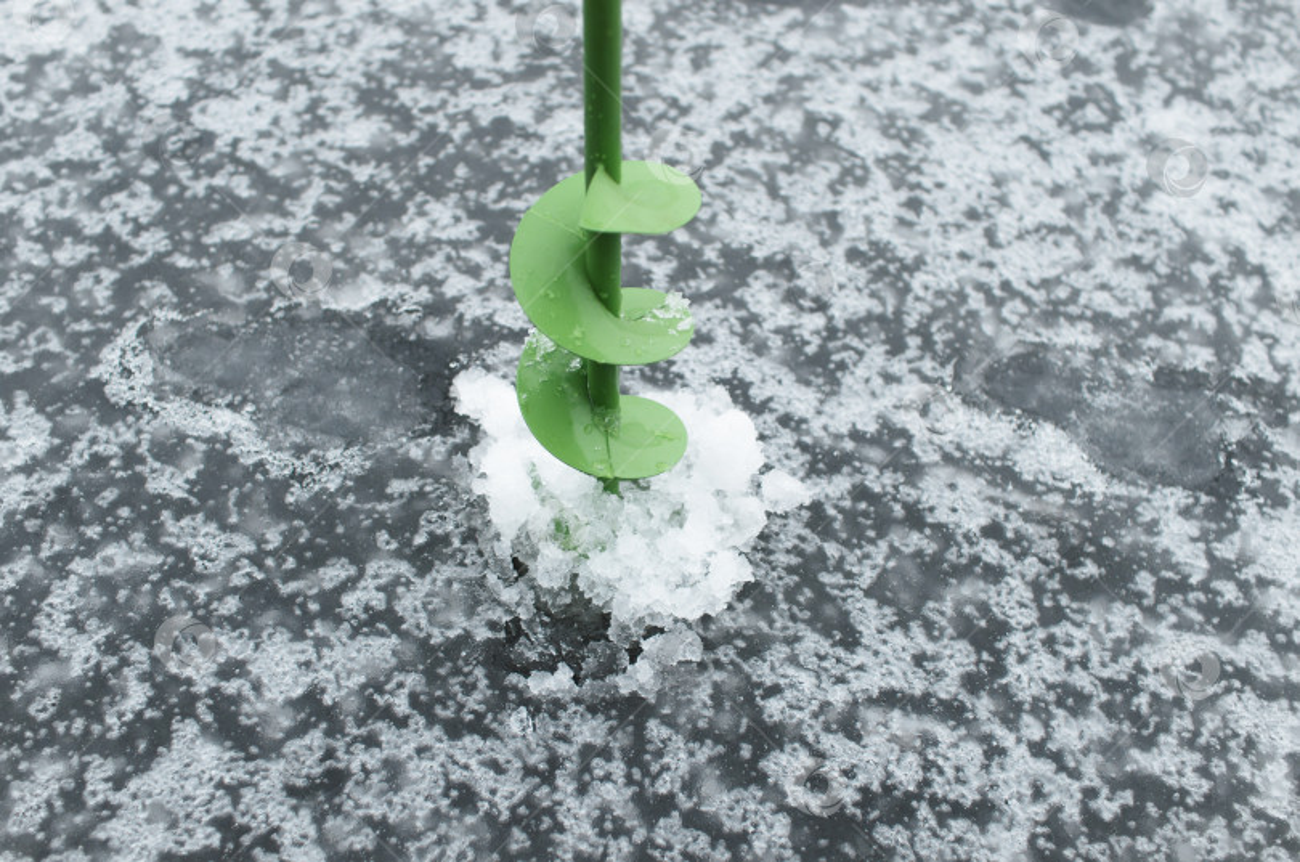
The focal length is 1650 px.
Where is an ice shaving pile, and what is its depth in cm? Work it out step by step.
Pixel: (633, 527)
Endpoints: (475, 479), (758, 533)
Span in pixels = √((758 − 475)² + (533 − 479)²) = 288 px
Actual span ≈ 21.0 cm
Depth = focal length × actual span / span in pixels = 1650 × 21.0 / 288 = 120.3 cm
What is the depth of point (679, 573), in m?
1.188
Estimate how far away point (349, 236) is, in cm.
139.8
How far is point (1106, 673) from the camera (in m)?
1.201
